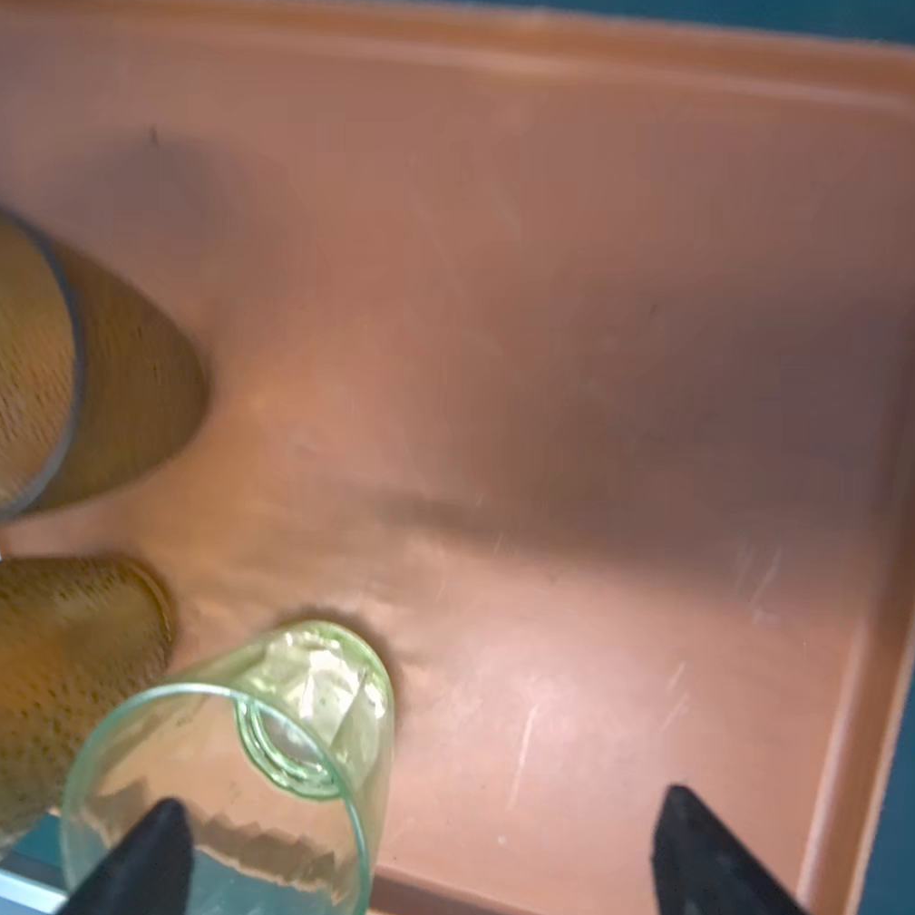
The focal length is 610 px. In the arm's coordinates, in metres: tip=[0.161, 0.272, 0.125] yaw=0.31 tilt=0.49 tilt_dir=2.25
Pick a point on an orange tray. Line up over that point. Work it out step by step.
Orange tray: pixel (576, 278)
Going straight down, the gripper lands at: (462, 636)
Gap right in the picture ≈ 0.036 m
Gap up in the picture ≈ 0.108 m
Picture right, in the arm's axes = (cos(yaw), sin(yaw)) = (cos(0.31), sin(0.31)) = (0.952, 0.305)
Picture up, in the arm's axes = (-sin(yaw), cos(yaw)) = (-0.305, 0.952)
Move = gap right × picture right + gap up × picture up = 0.036 × (0.952, 0.305) + 0.108 × (-0.305, 0.952) = (0.001, 0.114) m
New position = tip + move = (0.161, 0.272) + (0.001, 0.114) = (0.162, 0.386) m
Distance to move = √(0.001² + 0.114²) = 0.114 m
Lined up to begin with (within 0.02 m)? 0.114 ≥ 0.02, so no
